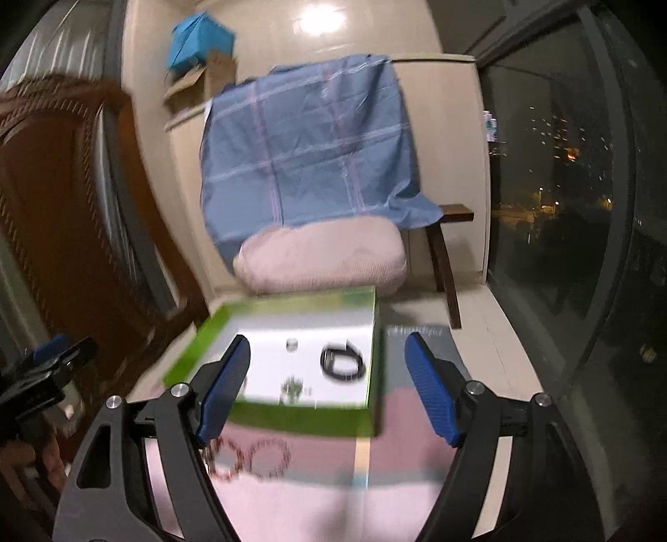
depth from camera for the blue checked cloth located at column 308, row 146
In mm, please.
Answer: The camera is 974 mm from the blue checked cloth located at column 308, row 146.
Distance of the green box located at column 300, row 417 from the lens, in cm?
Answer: That's 22.5 cm.
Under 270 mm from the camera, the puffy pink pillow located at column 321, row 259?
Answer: No.
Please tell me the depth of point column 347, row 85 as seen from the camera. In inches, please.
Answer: About 32.8 in from the camera.
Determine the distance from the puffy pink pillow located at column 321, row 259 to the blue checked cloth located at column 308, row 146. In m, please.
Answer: 0.681 m
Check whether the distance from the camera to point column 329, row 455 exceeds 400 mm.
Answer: No.
